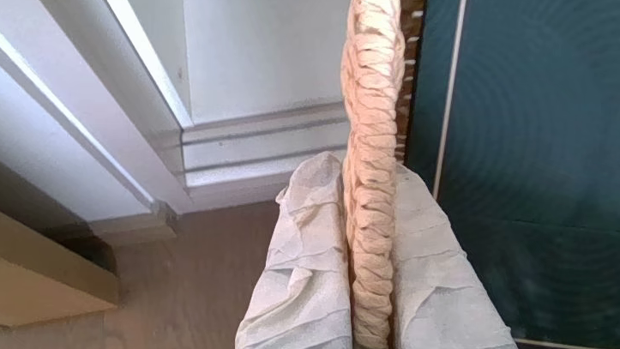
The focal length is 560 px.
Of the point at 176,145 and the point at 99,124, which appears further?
the point at 176,145

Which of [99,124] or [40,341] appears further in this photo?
[40,341]

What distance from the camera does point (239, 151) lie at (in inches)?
30.43

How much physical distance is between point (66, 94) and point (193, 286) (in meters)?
0.36

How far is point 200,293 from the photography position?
0.77 m

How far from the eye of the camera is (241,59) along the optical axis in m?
0.82

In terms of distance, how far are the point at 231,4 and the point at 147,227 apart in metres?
0.34

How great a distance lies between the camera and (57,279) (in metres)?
0.61

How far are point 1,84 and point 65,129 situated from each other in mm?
86

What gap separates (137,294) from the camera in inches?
30.42

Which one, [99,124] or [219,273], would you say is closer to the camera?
[99,124]

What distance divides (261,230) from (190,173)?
0.13m

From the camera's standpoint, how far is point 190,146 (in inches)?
30.64

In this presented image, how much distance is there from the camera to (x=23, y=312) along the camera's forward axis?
0.68 metres

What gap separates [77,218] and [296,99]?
1.104ft

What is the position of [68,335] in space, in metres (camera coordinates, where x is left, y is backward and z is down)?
(0.334, -0.754, 0.223)

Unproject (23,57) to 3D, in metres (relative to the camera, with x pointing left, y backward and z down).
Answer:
(0.233, -0.452, -0.095)

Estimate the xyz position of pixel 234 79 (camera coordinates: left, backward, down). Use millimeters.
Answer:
(109, -812, -136)

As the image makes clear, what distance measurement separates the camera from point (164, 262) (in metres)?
0.79

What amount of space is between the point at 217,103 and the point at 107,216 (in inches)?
8.56

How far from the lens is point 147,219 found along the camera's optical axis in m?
0.77
